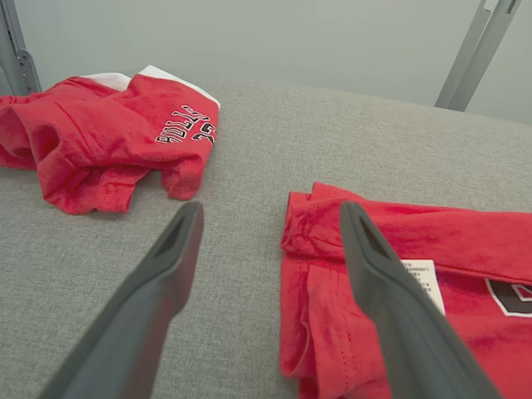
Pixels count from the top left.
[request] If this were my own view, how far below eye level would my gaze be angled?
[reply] about 46 degrees
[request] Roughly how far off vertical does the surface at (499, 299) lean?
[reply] about 84 degrees
